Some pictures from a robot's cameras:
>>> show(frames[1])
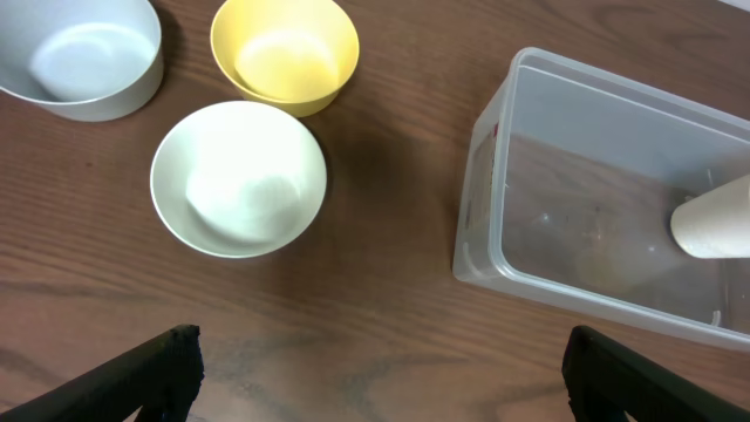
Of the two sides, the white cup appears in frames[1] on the right.
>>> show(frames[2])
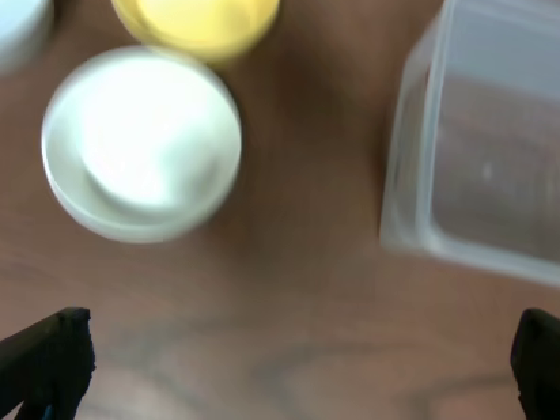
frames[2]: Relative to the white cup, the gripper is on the right.
